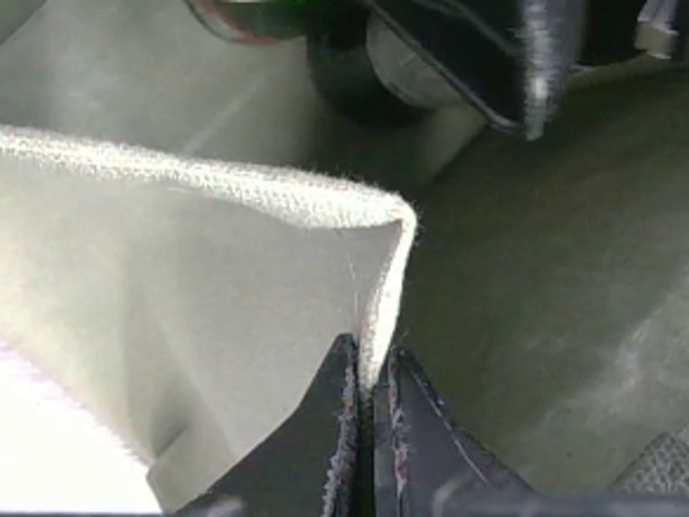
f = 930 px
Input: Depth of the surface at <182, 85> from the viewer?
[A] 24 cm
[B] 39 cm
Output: B
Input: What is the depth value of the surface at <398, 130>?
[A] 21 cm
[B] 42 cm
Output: B
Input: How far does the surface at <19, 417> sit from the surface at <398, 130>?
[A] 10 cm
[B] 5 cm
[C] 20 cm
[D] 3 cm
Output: C
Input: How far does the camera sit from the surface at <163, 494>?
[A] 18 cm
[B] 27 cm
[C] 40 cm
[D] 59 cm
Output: C
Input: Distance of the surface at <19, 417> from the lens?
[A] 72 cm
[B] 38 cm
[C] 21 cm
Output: B
